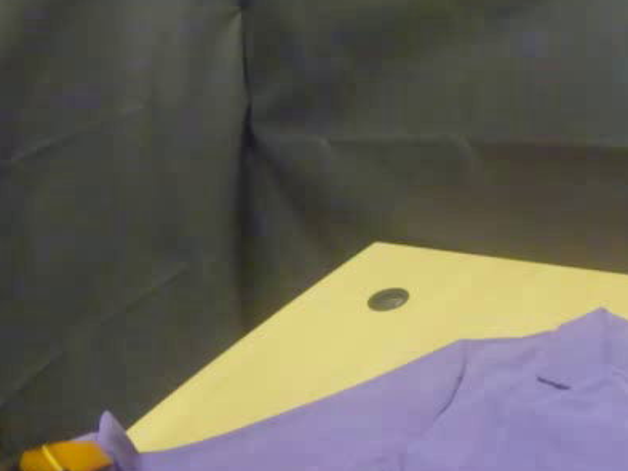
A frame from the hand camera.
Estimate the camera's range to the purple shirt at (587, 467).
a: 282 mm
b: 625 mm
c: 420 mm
a: 282 mm
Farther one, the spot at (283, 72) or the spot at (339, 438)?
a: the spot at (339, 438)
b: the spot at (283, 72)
b: the spot at (283, 72)
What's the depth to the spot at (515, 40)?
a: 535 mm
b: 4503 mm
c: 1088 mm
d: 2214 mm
a: 535 mm
